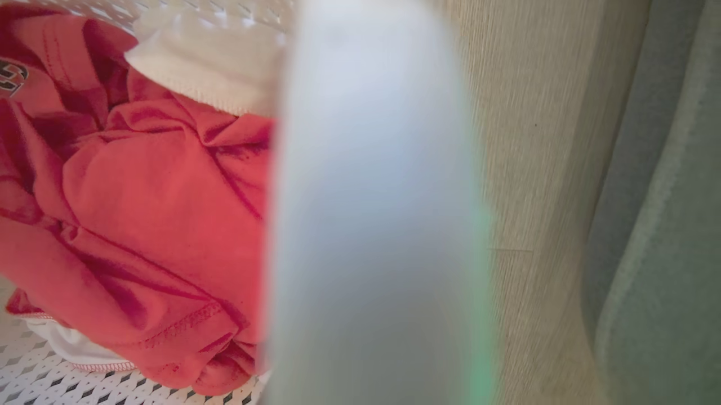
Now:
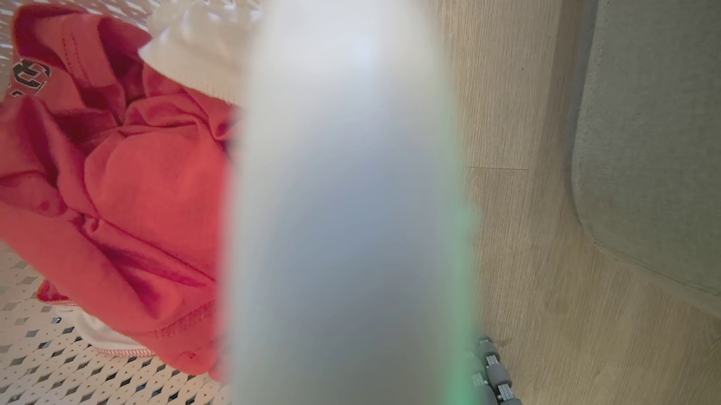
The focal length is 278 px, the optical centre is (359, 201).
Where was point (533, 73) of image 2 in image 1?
[550, 131]
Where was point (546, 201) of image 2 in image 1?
[552, 287]
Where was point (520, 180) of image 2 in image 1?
[523, 263]
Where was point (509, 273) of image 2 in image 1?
[502, 360]
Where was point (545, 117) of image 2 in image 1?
[560, 190]
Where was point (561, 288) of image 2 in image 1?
[560, 374]
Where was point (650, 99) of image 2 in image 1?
out of view
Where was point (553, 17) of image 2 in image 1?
[584, 51]
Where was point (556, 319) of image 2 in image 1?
[552, 402]
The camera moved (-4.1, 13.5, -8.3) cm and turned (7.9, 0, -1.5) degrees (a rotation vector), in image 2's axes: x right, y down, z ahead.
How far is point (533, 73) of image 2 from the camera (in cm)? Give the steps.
Same point in image 1: (550, 131)
Lens distortion: small
Corrected for the turn = (550, 131) rotated by (-7.9, 0, 1.5) degrees = (547, 175)
Parallax in y = 175 - 73 = 102 px
Pixels from centre = 175 - 201 = -26 px
Depth = (focal length * move down - pixels from centre * move ahead) / parallax = (278 * 13.5 - (-26) * (-8.3)) / 102 = (3753 - 215.8) / 102 = 3537.2 / 102 = 34.7 cm
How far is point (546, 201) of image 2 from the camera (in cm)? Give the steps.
Same point in image 1: (552, 287)
Lens distortion: small
Corrected for the turn = (552, 287) rotated by (-7.9, 0, 1.5) degrees = (560, 337)
Parallax in y = 337 - 201 = 136 px
Pixels from centre = 337 - 201 = 136 px
Depth = (focal length * move down - pixels from centre * move ahead) / parallax = (278 * 13.5 - 136 * (-8.3)) / 136 = (3753 - (-1128.8)) / 136 = 4881.8 / 136 = 35.9 cm
